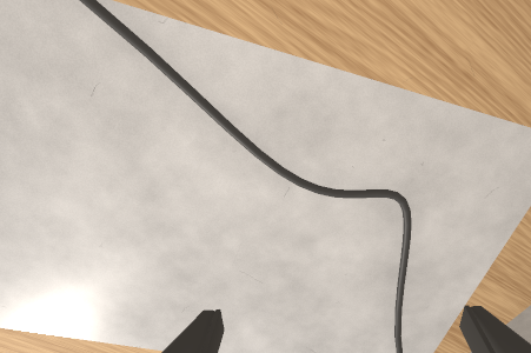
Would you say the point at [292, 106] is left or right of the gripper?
left
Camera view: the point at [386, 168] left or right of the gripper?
right
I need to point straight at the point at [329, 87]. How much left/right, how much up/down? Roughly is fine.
left: 0 centimetres / up: 7 centimetres
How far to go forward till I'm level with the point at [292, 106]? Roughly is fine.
~12 centimetres
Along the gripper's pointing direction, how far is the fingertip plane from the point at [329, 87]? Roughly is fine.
~12 centimetres
